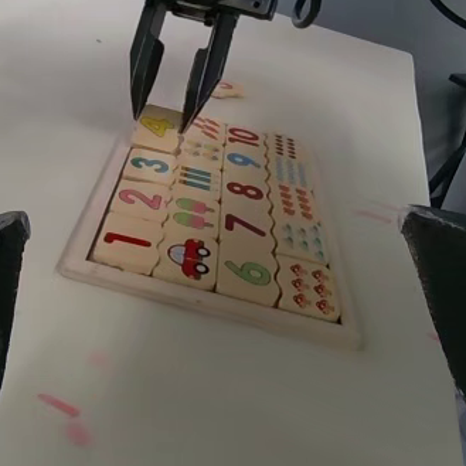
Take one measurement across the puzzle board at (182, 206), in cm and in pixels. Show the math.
True size: about 12.9 cm
Edges: (97, 184), (338, 248)
Size in pixels = sqrt((338 - 97)^2 + (248 - 184)^2) = 249 px
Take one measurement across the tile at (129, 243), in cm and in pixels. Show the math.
True size: about 2.7 cm
Edges: (99, 235), (157, 251)
Size in pixels = sqrt((157 - 99)^2 + (251 - 235)^2) = 60 px
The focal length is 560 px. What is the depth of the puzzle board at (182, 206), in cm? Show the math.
Depth = focal length * true size / size in pixels = 560 * 12.9 / 249 = 29.0 cm
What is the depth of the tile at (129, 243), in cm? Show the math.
Depth = focal length * true size / size in pixels = 560 * 2.7 / 60 = 25.2 cm
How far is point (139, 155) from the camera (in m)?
0.324
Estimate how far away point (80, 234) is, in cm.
24.5
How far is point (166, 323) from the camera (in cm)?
21.2
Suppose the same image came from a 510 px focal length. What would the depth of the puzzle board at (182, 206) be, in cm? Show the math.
Depth = focal length * true size / size in pixels = 510 * 12.9 / 249 = 26.4 cm
